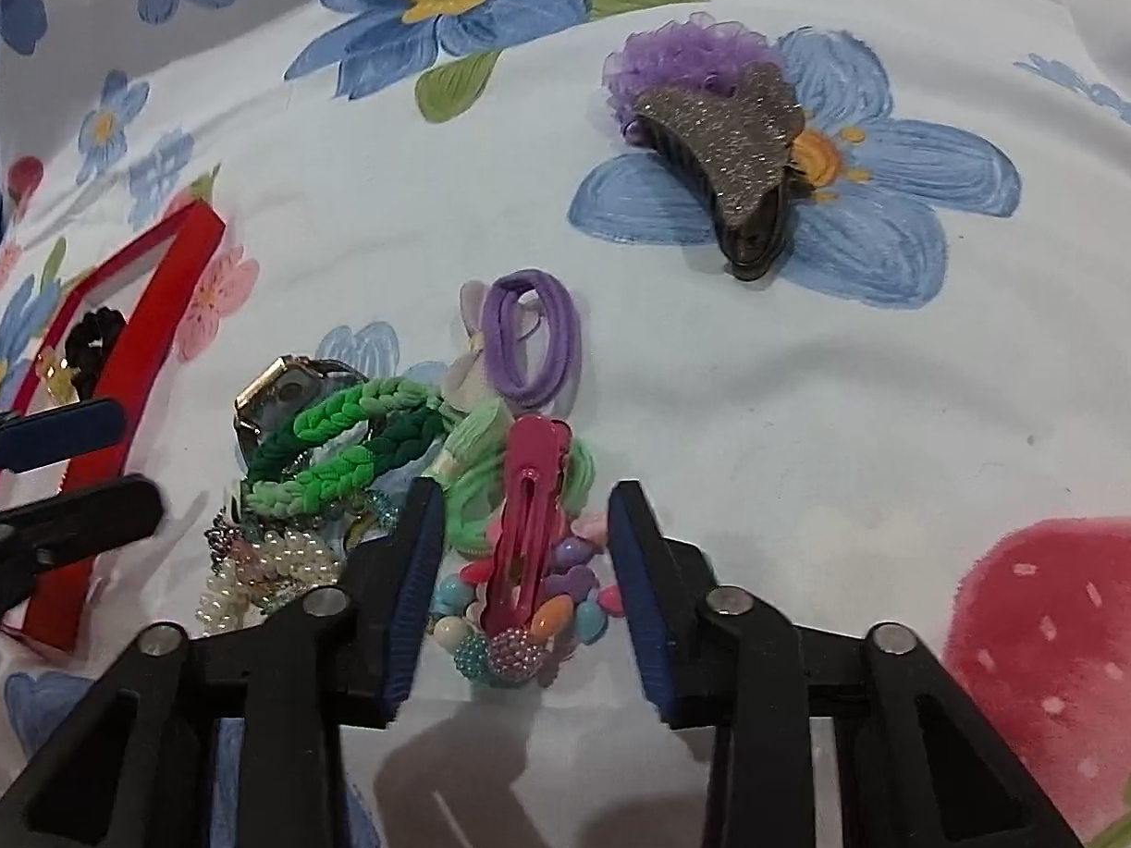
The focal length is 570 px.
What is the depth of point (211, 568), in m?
0.186
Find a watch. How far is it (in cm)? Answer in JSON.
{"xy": [284, 393], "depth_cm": 20.5}
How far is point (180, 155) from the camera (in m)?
0.431
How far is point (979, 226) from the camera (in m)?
0.148
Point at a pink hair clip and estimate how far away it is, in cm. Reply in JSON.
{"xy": [534, 518], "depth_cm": 14.2}
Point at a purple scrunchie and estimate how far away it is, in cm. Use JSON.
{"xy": [682, 55], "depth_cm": 21.5}
